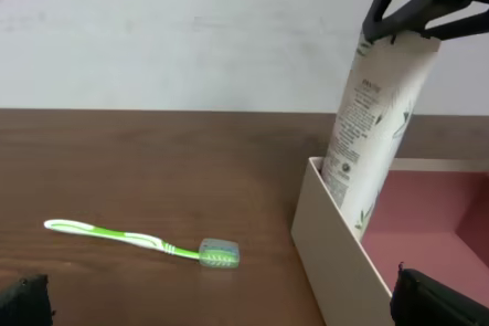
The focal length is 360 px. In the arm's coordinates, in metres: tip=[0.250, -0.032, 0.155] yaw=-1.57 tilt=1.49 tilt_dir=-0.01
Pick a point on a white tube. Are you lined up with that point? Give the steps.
White tube: pixel (378, 129)
Going straight down, the gripper lands: below the picture
Gap right in the picture ≈ 0.118 m
Gap up in the picture ≈ 0.162 m
Picture right, in the arm's axes = (cos(yaw), sin(yaw)) = (cos(-1.57), sin(-1.57)) = (0.001, -1.000)
Picture up, in the arm's axes = (-sin(yaw), cos(yaw)) = (1.000, 0.001)
Move = gap right * picture right + gap up * picture up = 0.118 * (0.001, -1.000) + 0.162 * (1.000, 0.001) = (0.162, -0.118) m
Goal = tip + move = (0.250, -0.032) + (0.162, -0.118) = (0.412, -0.150) m
Distance to move = sqrt(0.162^2 + (-0.118)^2) = 0.200 m
Lined up (within 0.02 m)? 0.200 >= 0.02, so no
